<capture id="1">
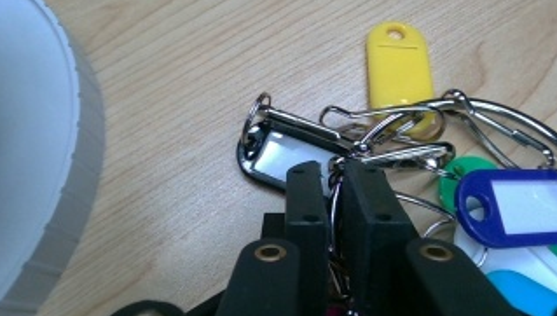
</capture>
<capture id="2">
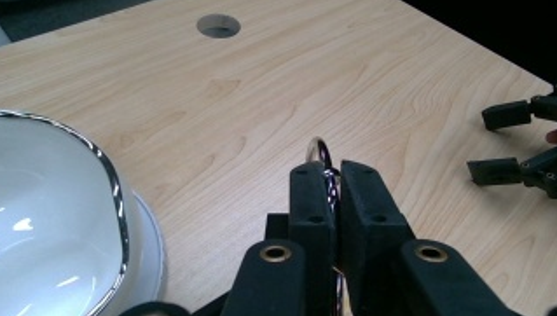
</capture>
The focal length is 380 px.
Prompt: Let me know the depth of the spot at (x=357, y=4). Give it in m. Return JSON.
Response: {"answer_m": 0.509}

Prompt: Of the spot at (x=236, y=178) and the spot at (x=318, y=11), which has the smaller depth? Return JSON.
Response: {"answer": "spot at (x=236, y=178)"}

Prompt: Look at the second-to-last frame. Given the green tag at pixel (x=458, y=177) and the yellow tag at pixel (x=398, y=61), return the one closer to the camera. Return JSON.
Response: {"answer": "green tag"}

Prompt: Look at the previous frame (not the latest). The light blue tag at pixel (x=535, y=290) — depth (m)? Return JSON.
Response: {"answer_m": 0.076}

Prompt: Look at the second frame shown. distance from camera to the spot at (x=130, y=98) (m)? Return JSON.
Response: {"answer_m": 0.352}

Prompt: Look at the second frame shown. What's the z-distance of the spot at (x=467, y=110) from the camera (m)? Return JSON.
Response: {"answer_m": 0.393}

